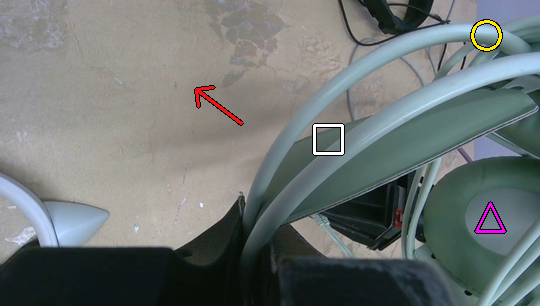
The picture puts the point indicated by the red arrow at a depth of 30.2 cm.
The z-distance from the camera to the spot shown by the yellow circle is 9.9 cm.
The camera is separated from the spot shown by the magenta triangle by 16.5 cm.
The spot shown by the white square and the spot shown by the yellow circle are 6.8 cm apart.
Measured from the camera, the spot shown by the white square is 11.5 cm away.
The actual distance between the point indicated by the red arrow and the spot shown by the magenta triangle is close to 28.0 cm.
